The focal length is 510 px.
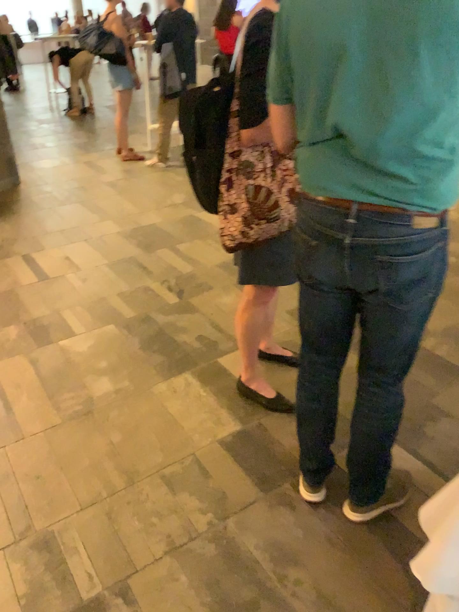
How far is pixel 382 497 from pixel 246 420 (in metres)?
0.60

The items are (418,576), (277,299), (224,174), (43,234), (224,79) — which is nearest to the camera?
(418,576)

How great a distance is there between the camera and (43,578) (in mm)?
1474

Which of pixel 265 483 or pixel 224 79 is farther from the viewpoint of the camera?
pixel 265 483

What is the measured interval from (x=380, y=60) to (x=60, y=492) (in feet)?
5.24

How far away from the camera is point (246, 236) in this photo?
1.63 meters

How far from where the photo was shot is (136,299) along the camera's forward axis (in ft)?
9.35

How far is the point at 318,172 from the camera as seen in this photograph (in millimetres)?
1184

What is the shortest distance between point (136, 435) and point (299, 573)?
784mm

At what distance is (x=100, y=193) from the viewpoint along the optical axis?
4.51 m

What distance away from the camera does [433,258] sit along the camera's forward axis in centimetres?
112

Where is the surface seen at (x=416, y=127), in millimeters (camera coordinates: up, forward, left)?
(348, 1027, -378)

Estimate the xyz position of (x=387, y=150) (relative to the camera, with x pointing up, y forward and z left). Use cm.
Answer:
(31, 107, -33)

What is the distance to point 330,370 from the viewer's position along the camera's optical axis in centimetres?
145

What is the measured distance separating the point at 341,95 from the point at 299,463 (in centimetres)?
114

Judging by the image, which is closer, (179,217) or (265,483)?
(265,483)

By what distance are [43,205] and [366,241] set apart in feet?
12.1

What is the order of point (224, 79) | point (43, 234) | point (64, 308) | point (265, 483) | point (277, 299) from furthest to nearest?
point (43, 234) > point (64, 308) > point (277, 299) > point (265, 483) > point (224, 79)

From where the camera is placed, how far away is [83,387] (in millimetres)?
2203

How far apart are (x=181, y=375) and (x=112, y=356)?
0.37m

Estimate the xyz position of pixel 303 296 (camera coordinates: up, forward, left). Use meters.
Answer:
(0.01, 1.44, -0.21)

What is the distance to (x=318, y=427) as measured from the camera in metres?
1.54

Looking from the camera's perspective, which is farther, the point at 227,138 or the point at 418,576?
the point at 227,138
